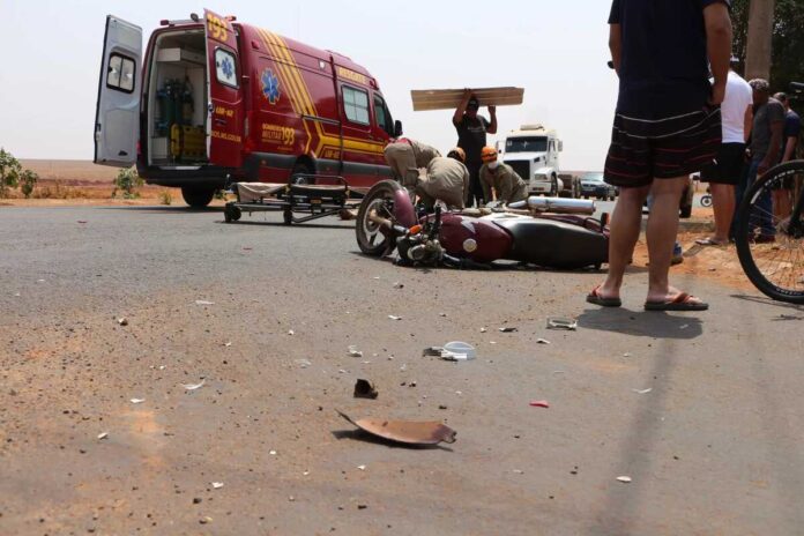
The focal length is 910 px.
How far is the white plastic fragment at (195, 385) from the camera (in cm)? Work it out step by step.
Edge pixels: (184, 388), (205, 382)
True size ~ 7.3 cm
Size in the image = sqrt((205 - 184)**2 + (388 - 382)**2) = 22 px
Distance = focal length * true size / size in the image = 910 * 7.3 / 22 = 302.0 cm
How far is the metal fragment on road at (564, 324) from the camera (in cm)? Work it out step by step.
Edge pixels: (546, 322), (577, 325)
True size ~ 14.6 cm
Size in the image = sqrt((577 - 546)**2 + (325 - 322)**2) = 31 px
Distance = focal length * true size / size in the image = 910 * 14.6 / 31 = 428.6 cm
